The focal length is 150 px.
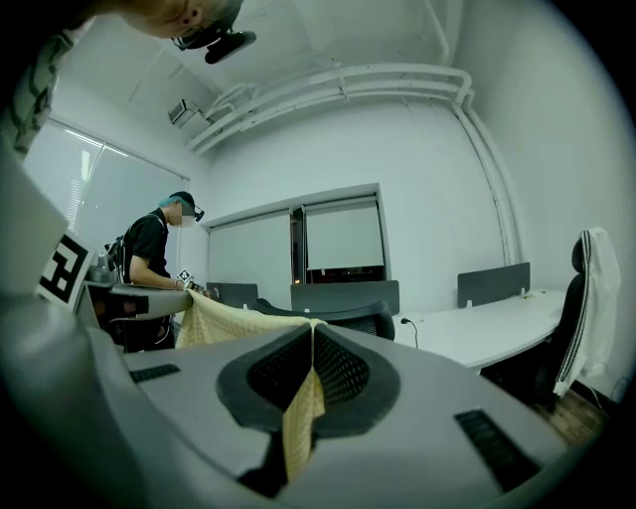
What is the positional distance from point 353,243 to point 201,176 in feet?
7.138

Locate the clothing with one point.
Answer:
(297, 428)

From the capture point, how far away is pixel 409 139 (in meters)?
1.032

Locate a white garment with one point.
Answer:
[585, 298]

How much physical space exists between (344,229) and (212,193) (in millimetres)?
1768

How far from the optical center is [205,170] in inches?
66.25

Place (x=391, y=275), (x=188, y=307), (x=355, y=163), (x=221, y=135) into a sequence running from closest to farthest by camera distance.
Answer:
(x=188, y=307) → (x=391, y=275) → (x=355, y=163) → (x=221, y=135)

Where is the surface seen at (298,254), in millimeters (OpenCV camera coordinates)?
(-187, 13, 1433)

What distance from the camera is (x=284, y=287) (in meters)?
1.388

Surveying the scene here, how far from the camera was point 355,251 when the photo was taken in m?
1.284

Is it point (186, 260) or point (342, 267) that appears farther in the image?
point (186, 260)

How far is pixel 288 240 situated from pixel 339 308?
78.0cm

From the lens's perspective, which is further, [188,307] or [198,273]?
[198,273]

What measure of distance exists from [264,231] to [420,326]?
5.009 feet

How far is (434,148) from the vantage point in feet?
3.161

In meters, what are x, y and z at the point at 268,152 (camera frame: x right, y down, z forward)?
(-0.547, -1.113, 1.450)

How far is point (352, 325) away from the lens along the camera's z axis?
217mm

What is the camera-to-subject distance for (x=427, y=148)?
983 millimetres

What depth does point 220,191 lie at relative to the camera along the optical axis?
1624mm
